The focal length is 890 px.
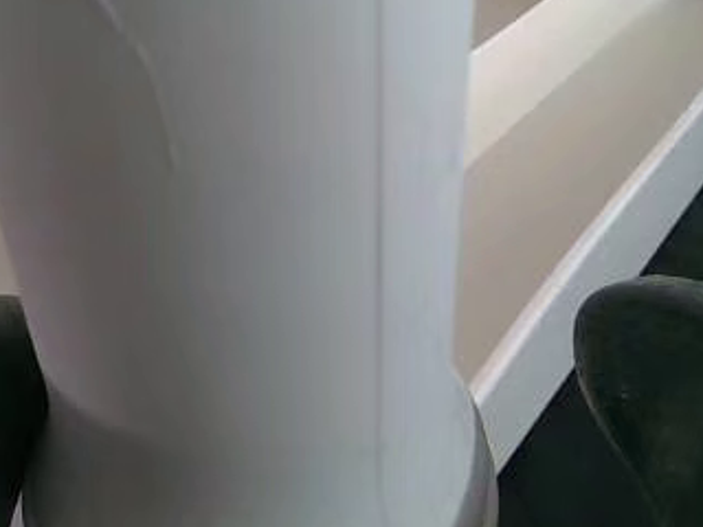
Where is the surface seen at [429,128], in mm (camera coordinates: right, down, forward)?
(5, -9, 62)

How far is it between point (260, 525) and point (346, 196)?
29mm

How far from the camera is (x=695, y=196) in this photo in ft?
0.772

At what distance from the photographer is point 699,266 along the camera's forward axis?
0.212 metres

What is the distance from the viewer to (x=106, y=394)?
0.068m

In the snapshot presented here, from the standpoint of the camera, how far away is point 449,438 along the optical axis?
0.080 m

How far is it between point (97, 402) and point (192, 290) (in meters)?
0.016

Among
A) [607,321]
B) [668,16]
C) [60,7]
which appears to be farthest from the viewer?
[668,16]

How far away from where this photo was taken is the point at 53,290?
0.213ft

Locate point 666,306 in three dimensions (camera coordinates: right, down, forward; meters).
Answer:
(0.030, 0.004, 0.089)

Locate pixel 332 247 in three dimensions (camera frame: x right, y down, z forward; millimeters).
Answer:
(-1, -1, 60)

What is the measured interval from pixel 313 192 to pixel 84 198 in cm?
1.5

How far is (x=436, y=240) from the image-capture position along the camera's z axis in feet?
0.226

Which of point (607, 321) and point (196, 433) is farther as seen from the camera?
point (607, 321)

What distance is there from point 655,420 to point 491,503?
1.8 centimetres

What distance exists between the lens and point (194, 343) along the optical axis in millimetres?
62

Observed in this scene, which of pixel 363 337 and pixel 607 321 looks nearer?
pixel 363 337

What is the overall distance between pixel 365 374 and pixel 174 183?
0.021 meters

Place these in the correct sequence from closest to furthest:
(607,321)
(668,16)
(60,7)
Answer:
(60,7) → (607,321) → (668,16)

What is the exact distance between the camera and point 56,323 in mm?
67

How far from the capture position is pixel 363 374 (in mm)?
67

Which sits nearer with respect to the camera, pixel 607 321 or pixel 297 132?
pixel 297 132

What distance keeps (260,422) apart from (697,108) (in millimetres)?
167
